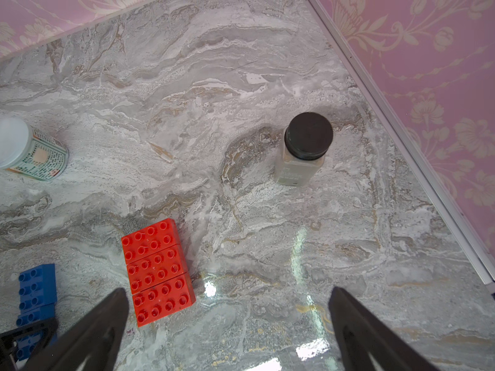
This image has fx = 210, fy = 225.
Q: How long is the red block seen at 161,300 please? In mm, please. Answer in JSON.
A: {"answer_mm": 68}
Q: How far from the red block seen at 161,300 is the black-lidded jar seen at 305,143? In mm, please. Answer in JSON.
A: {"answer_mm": 218}
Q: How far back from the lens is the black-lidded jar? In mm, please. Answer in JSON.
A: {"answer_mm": 195}
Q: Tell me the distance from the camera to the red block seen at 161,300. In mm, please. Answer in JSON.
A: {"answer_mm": 233}
